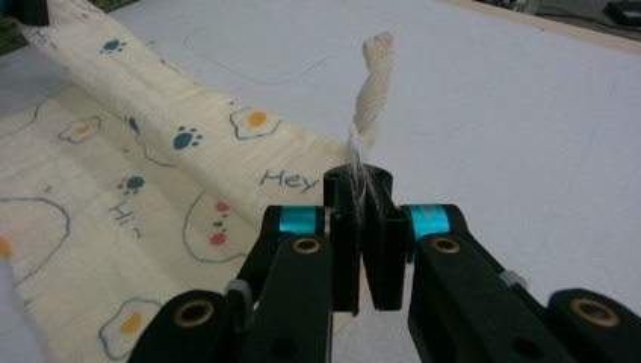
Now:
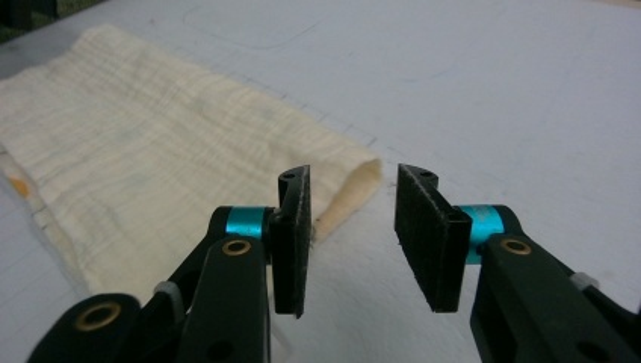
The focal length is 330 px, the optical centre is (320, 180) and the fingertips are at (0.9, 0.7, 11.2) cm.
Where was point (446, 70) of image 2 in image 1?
[463, 125]
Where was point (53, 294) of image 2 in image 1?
out of view
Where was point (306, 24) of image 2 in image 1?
[315, 58]
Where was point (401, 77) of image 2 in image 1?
[416, 131]
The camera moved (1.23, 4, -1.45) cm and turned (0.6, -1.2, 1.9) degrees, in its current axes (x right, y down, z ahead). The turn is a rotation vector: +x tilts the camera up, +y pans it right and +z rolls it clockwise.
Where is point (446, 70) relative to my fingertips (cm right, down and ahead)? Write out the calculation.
Same point in image 1: (463, 125)
Lens distortion: small
With the camera's turn undone = (463, 125) rotated by (-0.6, 1.2, -1.9) degrees = (469, 123)
Disparity in y = 123 - 70 = 53 px
Pixels from centre = 123 - 180 = -57 px
Depth = (focal length * move down - pixels from centre * move ahead) / disparity = (330 * 4 - (-57) * (-1.45)) / 53 = (1320 - 82.65) / 53 = 1237.35 / 53 = 23.3 cm
Right of the camera = (x - centre x) * depth / focal length = (446 - 320) * 23.3 / 330 = 8.9 cm
Down from the camera = (y - centre y) * depth / focal length = (70 - 180) * 23.3 / 330 = -7.8 cm
Offset = (right, down, depth) - fingertips = (8.9, -7.8, 23.3) - (0.9, 0.7, 11.2) = (8.0, -8.5, 12.1) cm
If I closed now, would that point be between the fingertips? no
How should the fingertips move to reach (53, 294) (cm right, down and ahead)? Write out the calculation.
Same point in image 1: out of view, so can't triangulate
Estimated depth ~ 15.4 cm
Right of the camera = (x - centre x) * depth / focal length = (53 - 320) * 15.4 / 330 = -12.5 cm
Down from the camera = (y - centre y) * depth / focal length = (294 - 180) * 15.4 / 330 = 5.3 cm
Offset = (right, down, depth) - fingertips = (-12.5, 5.3, 15.4) - (0.9, 0.7, 11.2) = (-13.4, 4.6, 4.2) cm
If I closed now, would that point be between the fingertips? no
